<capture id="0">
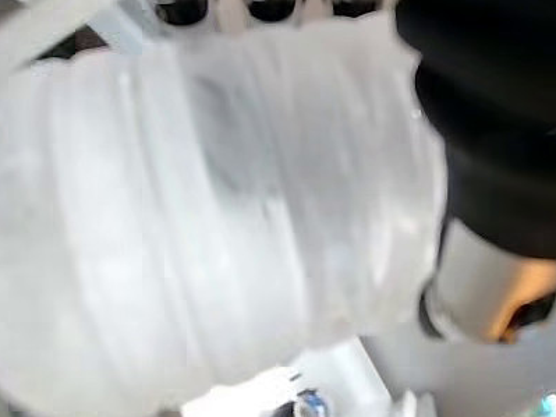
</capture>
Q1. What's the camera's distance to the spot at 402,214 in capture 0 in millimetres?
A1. It's 107 mm away.

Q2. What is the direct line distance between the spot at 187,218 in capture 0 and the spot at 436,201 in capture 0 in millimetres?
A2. Estimated: 61 mm.

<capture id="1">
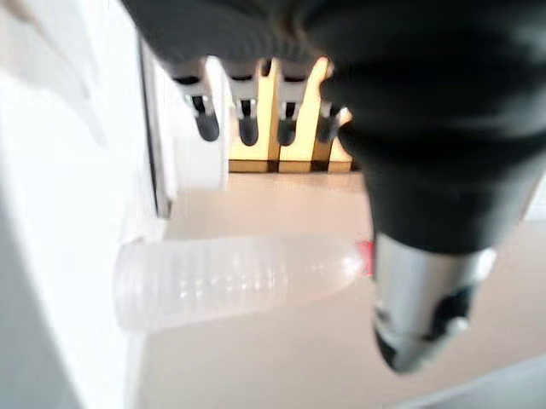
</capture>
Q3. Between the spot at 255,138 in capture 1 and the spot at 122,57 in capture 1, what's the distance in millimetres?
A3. About 107 mm apart.

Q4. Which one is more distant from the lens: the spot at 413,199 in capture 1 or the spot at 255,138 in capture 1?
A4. The spot at 255,138 in capture 1 is further.

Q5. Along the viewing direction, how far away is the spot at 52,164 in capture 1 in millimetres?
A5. 88 mm from the camera.

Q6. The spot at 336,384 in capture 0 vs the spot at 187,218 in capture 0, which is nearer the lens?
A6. Closer: the spot at 187,218 in capture 0

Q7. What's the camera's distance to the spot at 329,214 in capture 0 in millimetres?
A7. The camera is 108 mm from the spot at 329,214 in capture 0.

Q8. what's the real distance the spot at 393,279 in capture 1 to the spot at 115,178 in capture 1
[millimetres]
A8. approx 157 mm

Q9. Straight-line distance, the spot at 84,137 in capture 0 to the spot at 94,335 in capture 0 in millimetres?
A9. Close to 45 mm.

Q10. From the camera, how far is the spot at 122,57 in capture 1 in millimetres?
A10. 190 mm from the camera.

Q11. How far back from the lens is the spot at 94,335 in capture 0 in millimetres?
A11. I'd estimate 103 mm.

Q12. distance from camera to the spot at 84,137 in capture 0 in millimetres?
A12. It's 107 mm away.

